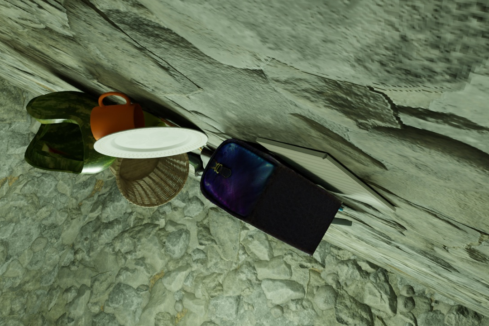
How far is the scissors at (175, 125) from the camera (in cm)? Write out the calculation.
Opposite edges: (160, 119), (205, 136)
Physical span across the line of sight ≈ 11.1 cm
Span in the image = √((205 − 160)² + (136 − 119)²) = 48 px
Focal length ≈ 420 px
Depth = focal length × physical span ÷ span in the image = 420 × 11.1 ÷ 48 = 97.1 cm
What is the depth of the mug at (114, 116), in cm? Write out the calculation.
Opposite edges: (90, 125), (142, 110)
Physical span across the line of sight ≈ 11.8 cm
Span in the image = √((142 − 90)² + (125 − 110)²) = 54 px
Depth = focal length × physical span ÷ span in the image = 420 × 11.8 ÷ 54 = 91.8 cm
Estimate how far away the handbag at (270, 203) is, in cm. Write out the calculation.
Opposite edges: (209, 159), (327, 229)
Physical span across the line of sight ≈ 25.8 cm
Span in the image = √((327 − 209)² + (229 − 159)²) = 137 px
Depth = focal length × physical span ÷ span in the image = 420 × 25.8 ÷ 137 = 79.1 cm
